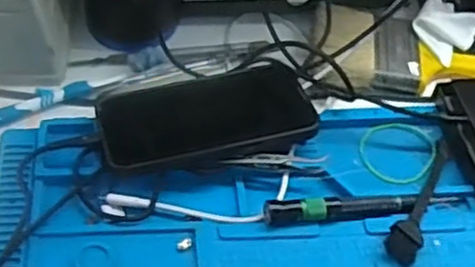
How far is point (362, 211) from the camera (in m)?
0.438
